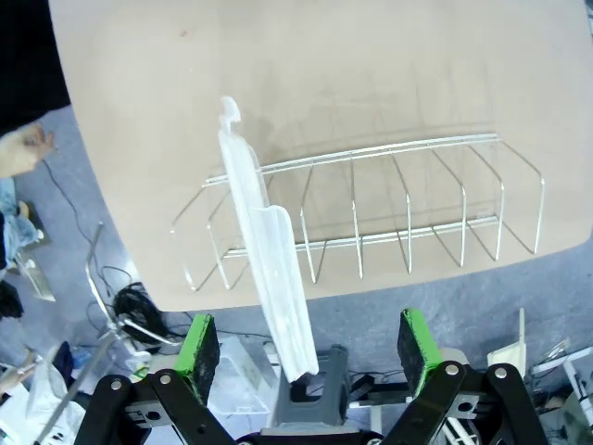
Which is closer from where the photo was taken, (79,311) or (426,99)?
(426,99)

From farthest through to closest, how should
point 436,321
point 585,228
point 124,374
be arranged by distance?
point 124,374, point 436,321, point 585,228

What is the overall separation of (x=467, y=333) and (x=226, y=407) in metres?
1.50

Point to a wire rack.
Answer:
(371,212)

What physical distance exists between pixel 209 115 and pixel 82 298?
2.02m

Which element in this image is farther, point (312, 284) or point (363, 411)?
point (363, 411)

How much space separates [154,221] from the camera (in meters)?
0.37

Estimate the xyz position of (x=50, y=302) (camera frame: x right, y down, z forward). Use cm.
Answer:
(-173.4, 55.2, 185.6)

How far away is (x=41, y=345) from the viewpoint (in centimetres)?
215.9

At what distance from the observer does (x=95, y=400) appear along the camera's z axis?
78 millimetres

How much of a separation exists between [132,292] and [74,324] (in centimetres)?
76.1

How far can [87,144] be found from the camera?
1.117 feet

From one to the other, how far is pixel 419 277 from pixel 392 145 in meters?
0.15

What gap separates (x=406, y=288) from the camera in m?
1.39

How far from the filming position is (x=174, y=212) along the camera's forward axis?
0.36 m

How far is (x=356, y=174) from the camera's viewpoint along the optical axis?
0.32m

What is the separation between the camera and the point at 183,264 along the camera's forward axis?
394 millimetres

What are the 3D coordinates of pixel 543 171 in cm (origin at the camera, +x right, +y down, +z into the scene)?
(26.2, -5.5, 28.8)
